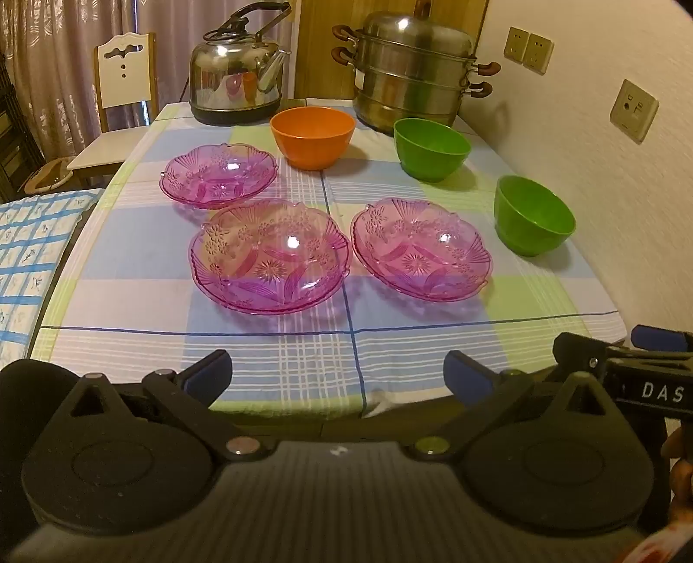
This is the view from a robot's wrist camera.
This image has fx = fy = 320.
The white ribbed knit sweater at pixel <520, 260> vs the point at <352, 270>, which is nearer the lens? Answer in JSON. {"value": null}
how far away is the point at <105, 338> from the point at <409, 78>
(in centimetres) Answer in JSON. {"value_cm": 67.2}
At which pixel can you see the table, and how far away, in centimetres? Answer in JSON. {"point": [303, 364], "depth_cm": 30.4}
